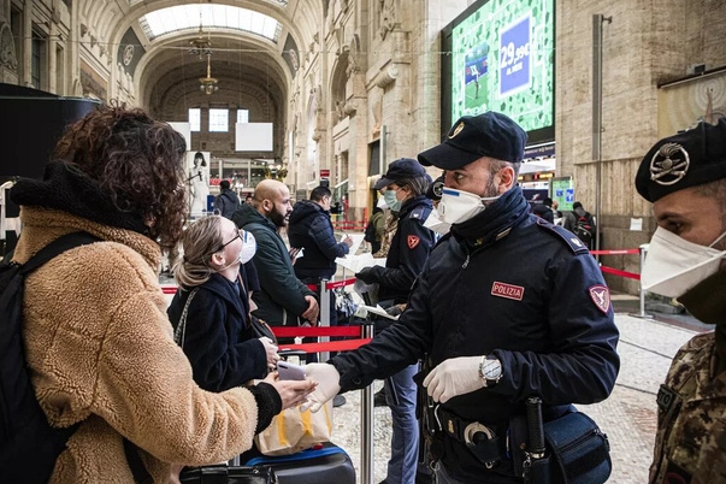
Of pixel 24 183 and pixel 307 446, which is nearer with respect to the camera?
pixel 24 183

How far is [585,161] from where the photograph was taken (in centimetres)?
1071

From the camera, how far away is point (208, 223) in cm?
287

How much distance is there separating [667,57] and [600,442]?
9471 millimetres

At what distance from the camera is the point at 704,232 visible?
44.5 inches

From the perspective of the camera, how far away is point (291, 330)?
3.88 meters

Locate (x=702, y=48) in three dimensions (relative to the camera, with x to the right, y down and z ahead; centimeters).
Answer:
(566, -322, 1000)

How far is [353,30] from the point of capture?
2416 centimetres

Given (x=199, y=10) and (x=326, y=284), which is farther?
(x=199, y=10)

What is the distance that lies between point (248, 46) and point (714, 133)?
2038 inches

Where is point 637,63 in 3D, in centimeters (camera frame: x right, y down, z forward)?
(440, -286, 962)

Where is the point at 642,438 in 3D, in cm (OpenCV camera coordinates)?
(192, 135, 410)

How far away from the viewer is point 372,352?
84.2 inches

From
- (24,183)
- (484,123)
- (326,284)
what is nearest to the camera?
(24,183)

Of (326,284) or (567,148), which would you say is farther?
(567,148)

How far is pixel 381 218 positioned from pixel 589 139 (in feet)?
17.5

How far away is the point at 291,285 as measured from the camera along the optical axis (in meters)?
4.41

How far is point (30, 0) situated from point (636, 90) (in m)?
19.5

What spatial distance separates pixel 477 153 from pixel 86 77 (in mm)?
31019

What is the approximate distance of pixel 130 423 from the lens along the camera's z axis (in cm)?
125

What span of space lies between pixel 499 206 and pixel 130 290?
3.77ft

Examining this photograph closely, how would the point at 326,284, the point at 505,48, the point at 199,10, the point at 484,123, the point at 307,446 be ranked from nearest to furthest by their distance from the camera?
1. the point at 484,123
2. the point at 307,446
3. the point at 326,284
4. the point at 505,48
5. the point at 199,10

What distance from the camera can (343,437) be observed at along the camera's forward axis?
4.34 m
